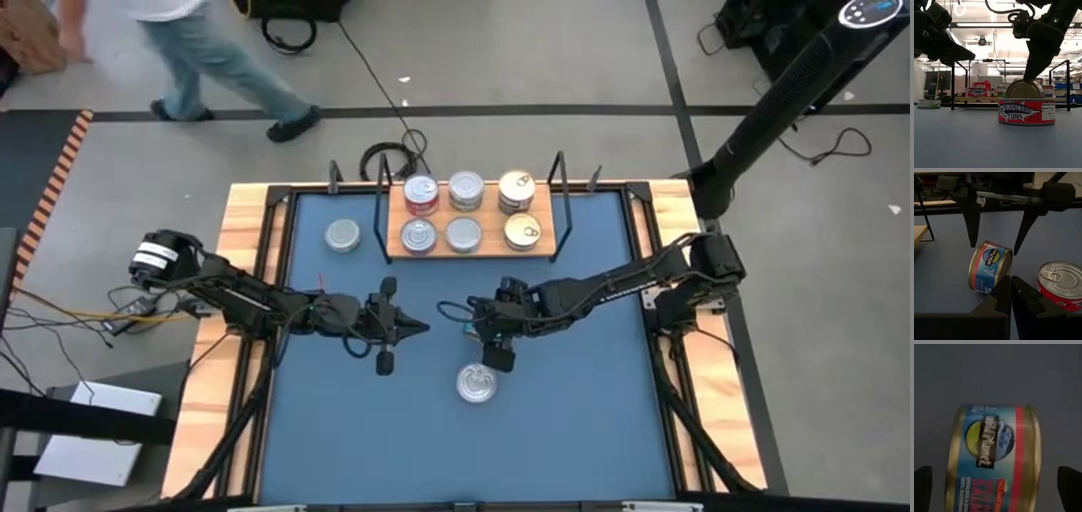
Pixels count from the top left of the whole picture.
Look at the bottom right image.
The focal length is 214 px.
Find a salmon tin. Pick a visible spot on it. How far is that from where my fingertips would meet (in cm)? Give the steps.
Where the fingertips would meet: pixel (995, 474), depth: about 10.9 cm
Salmon tin: pixel (992, 469), depth: about 10.1 cm
Ahead = object depth - fingertip depth = 10.1 - 10.9 = -0.8 cm
Right of the fingertips: about -0.2 cm
Down from the fingertips: about -0.4 cm
Straight-line distance = sqrt(ahead^2 + right^2 + down^2) = sqrt((-0.8)^2 + (-0.2)^2 + (-0.4)^2) = 0.9 cm
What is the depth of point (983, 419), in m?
0.114
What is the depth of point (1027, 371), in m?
0.198
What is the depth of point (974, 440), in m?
0.106
